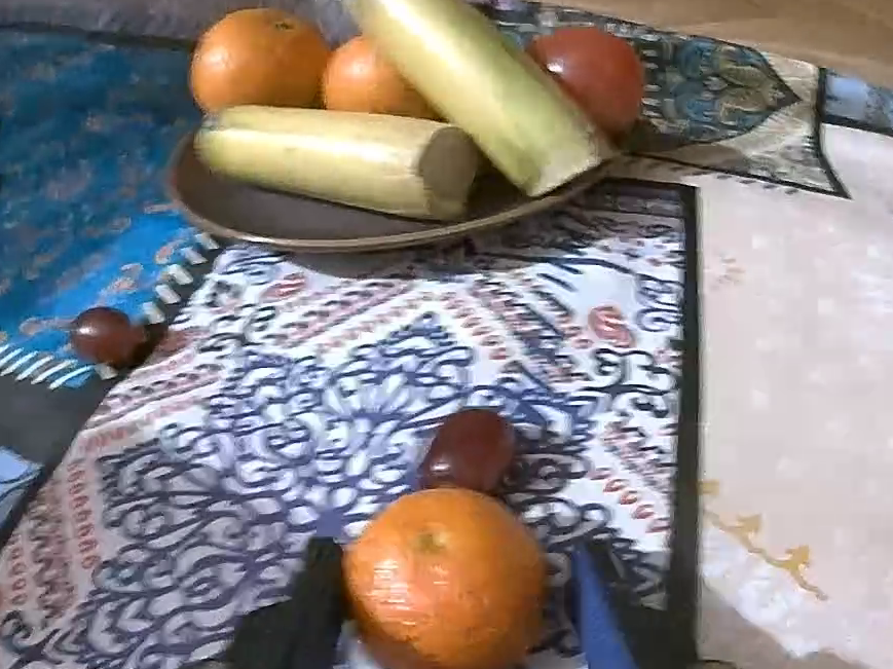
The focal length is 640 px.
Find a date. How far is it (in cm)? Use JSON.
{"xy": [469, 450], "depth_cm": 13.5}
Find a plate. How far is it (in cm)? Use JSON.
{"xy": [309, 222], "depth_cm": 21.3}
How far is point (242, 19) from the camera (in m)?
0.233
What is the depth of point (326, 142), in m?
0.199
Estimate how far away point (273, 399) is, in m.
0.171
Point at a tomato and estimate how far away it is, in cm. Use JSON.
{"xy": [589, 78], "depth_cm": 20.1}
